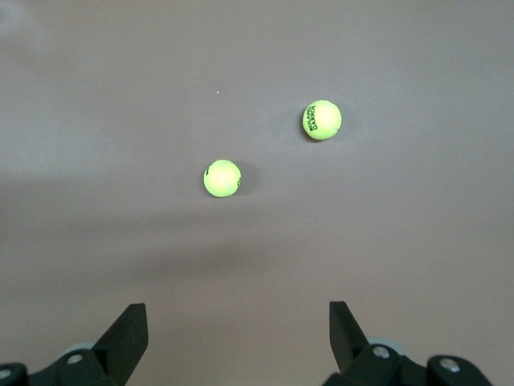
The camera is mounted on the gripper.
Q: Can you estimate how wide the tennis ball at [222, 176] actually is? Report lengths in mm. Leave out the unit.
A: 64
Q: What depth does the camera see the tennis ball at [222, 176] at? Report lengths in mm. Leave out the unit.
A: 547
